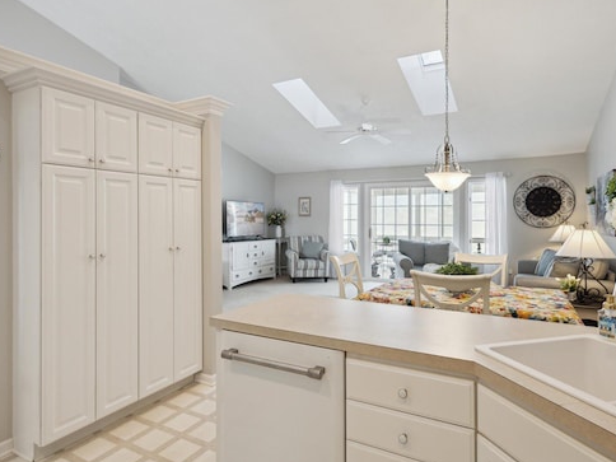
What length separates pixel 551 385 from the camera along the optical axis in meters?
0.83

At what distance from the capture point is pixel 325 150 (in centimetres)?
694

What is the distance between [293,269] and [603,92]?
5298mm

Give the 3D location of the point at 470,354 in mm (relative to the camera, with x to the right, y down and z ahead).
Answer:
(452, 342, 1059)

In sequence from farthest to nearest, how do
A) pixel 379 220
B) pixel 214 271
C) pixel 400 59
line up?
pixel 379 220 > pixel 400 59 > pixel 214 271

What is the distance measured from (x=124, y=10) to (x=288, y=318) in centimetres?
403

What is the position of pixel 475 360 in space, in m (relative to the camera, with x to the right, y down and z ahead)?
(0.44, 0.34, 1.01)

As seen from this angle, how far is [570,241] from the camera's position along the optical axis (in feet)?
9.59

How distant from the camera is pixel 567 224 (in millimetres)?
6004

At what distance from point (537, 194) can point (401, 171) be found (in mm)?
2324

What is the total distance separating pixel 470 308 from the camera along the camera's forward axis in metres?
2.35

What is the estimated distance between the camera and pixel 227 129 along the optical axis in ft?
21.6

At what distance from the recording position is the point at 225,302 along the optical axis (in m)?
5.78

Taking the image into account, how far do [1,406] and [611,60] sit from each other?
562 centimetres

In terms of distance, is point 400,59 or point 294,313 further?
point 400,59

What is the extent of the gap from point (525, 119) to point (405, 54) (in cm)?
220

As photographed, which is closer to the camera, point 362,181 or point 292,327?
point 292,327

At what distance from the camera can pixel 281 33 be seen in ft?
12.7

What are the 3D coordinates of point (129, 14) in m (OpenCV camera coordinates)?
(-1.89, -2.29, 3.93)

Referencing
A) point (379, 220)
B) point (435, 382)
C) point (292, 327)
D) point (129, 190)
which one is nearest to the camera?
point (435, 382)

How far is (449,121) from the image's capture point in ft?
17.2

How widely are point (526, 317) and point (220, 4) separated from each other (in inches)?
144

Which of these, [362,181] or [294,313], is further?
[362,181]
